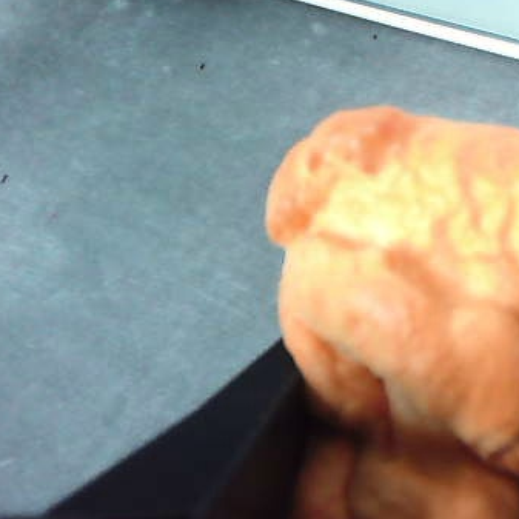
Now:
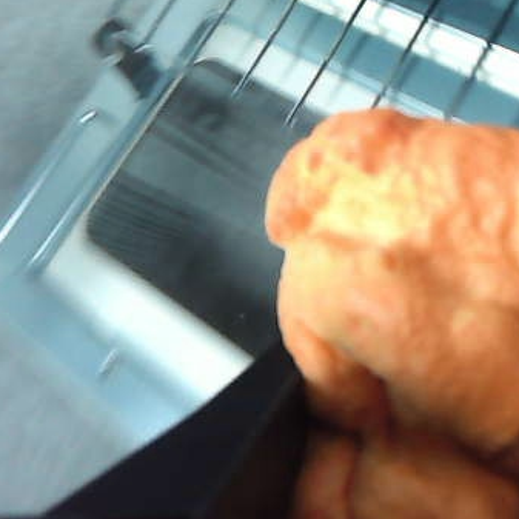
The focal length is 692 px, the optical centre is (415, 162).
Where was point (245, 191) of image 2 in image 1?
[125, 91]
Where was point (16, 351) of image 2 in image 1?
out of view
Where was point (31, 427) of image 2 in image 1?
out of view
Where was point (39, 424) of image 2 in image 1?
out of view
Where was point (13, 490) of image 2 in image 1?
out of view
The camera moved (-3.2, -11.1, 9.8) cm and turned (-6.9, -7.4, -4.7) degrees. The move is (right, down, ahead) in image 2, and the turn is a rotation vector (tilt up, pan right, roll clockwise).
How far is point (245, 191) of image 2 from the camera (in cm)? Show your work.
Same point in image 1: (125, 91)
Lens distortion: small
Corrected for the turn = (125, 91) rotated by (6.9, 7.4, 4.7) degrees = (230, -9)
Parallax in y = -9 - 191 = -200 px
Pixels from centre = -9 - 162 = -171 px
Depth = (focal length * move down - pixels from centre * move ahead) / parallax = (692 * (-11.1) - (-171) * 9.8) / (-200) = (-7681.2 - (-1675.8)) / (-200) = -6005.4 / (-200) = 30.0 cm
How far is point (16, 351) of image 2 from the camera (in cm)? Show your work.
Same point in image 1: out of view, so can't triangulate
Depth by eye ≈ 30.8 cm
